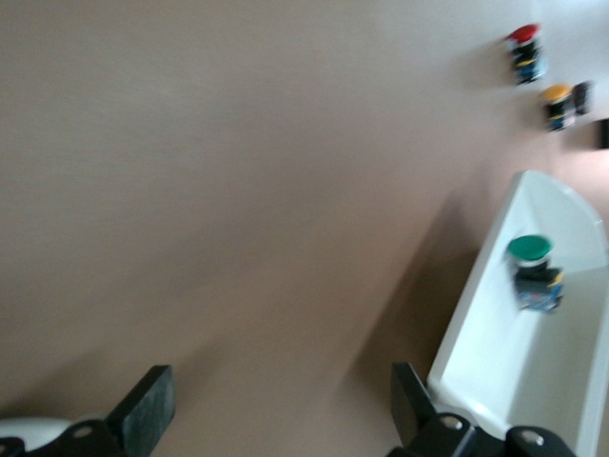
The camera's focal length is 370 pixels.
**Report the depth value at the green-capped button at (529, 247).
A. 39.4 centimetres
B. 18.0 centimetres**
A. 39.4 centimetres

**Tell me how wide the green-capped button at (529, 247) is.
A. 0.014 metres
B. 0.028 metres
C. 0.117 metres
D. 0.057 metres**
B. 0.028 metres

